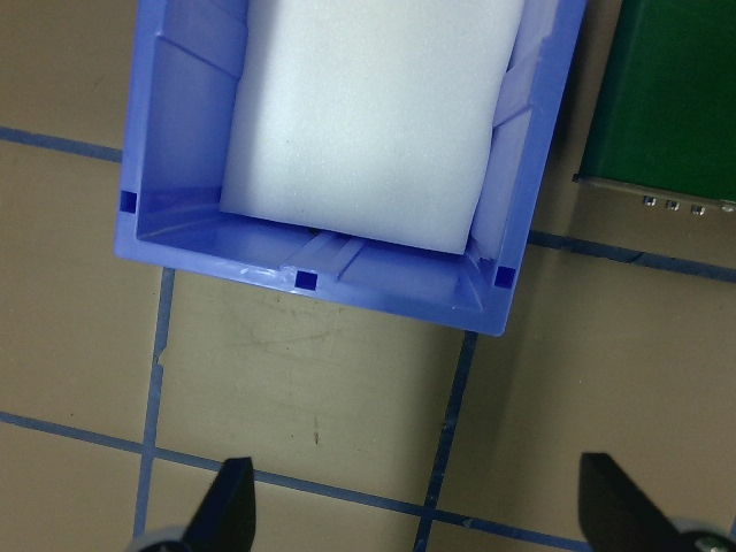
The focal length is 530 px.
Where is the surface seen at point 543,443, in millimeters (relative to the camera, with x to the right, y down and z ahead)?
(134, 131, 417)

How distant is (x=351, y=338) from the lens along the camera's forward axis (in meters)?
0.414

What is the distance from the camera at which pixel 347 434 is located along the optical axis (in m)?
0.430

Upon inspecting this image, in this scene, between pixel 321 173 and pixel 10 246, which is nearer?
pixel 321 173

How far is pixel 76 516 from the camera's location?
1.542ft

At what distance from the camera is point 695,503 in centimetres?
41.5

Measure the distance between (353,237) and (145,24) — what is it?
18.4cm

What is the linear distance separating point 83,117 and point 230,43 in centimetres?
15.3

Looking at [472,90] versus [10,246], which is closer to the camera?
[472,90]

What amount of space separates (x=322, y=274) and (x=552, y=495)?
0.290 m

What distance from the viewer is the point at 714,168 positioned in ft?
0.994

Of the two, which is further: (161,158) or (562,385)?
(562,385)

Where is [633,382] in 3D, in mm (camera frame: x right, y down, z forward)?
(196, 80, 401)

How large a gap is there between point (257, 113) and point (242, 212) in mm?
67

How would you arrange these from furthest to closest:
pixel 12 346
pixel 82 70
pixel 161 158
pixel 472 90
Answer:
pixel 12 346, pixel 82 70, pixel 472 90, pixel 161 158

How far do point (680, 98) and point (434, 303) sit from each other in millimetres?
184

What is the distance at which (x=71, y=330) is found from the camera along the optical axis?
1.427 feet

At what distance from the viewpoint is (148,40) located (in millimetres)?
251

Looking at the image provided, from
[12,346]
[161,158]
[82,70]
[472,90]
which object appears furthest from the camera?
[12,346]

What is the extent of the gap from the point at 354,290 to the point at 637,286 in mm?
234

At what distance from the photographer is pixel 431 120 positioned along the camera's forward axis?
13.65 inches

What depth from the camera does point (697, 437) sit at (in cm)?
40.5

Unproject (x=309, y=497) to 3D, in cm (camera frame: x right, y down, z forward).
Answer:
(-5.2, 18.5, 44.4)
